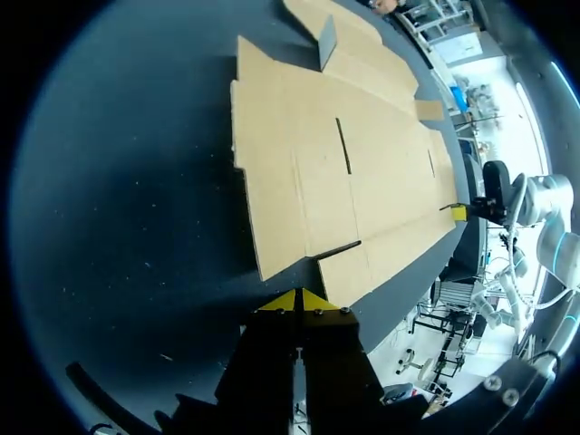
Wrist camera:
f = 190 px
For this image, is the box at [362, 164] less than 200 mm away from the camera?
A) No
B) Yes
B
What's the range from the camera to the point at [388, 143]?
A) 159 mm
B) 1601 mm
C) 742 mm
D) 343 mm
A
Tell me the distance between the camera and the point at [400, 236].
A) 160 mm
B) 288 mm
A
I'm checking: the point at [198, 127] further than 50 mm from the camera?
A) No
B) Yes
B
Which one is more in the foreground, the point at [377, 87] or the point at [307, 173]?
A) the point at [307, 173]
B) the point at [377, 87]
A
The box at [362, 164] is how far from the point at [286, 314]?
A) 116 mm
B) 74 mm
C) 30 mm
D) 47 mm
A
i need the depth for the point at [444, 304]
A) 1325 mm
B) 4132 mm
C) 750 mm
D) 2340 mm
A
